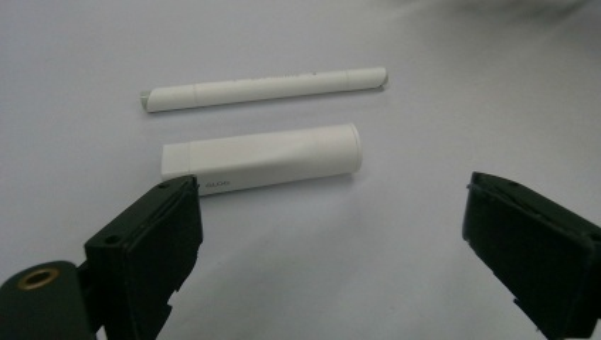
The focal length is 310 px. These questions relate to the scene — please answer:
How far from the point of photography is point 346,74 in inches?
7.34

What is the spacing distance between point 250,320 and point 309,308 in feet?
0.075

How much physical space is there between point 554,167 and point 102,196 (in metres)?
0.234

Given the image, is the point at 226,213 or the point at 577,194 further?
the point at 577,194

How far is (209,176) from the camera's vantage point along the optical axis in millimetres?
130

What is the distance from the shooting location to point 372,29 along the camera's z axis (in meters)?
0.242

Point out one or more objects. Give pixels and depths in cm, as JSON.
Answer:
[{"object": "thin white pen", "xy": [262, 88], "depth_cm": 17.7}]

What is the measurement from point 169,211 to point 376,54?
0.194 meters

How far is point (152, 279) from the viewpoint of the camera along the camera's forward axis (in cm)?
6.8

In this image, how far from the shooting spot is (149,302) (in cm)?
6.7

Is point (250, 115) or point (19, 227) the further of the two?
point (250, 115)

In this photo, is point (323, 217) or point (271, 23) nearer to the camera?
point (323, 217)

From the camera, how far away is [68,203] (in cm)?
13.5

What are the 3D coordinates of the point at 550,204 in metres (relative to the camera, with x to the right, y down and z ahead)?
(0.057, 0.008, 0.069)

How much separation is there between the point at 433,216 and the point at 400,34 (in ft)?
0.526

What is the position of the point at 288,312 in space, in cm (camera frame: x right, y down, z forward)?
(-0.4, 5.4, 11.6)

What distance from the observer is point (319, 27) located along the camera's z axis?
23.7 cm

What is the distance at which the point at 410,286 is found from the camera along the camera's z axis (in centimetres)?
12.5
